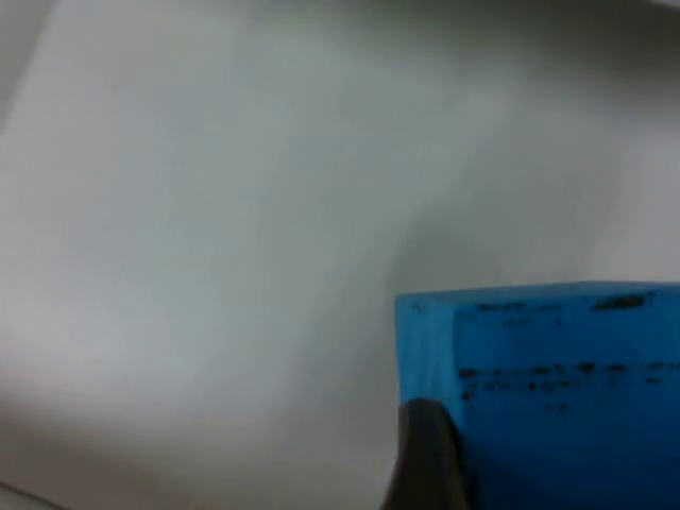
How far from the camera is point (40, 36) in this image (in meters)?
0.21

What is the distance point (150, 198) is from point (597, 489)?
0.15m

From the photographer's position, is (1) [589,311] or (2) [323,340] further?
(2) [323,340]

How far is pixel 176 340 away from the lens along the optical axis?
0.621 feet

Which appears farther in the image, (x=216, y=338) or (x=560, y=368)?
(x=216, y=338)

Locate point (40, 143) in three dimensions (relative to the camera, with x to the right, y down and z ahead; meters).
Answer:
(-0.092, -0.040, 0.201)

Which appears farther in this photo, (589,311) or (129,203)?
(129,203)

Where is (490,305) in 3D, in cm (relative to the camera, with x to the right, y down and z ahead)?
(2.4, 0.5, 10.2)

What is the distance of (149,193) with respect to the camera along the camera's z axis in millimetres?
196

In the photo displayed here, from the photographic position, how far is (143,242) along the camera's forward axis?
193 mm

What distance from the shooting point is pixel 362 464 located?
18.5 centimetres

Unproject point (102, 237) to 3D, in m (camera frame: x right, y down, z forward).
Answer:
(-0.070, -0.011, 0.194)

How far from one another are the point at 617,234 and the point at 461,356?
105 millimetres

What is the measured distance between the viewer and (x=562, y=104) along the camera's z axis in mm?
191

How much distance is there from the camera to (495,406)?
0.325 ft

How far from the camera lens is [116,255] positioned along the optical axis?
0.633 ft

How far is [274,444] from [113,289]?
0.216ft

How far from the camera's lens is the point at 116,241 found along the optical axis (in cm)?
19.4

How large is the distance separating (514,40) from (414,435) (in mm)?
143

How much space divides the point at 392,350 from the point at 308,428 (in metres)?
0.03

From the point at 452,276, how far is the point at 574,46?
3.10 inches
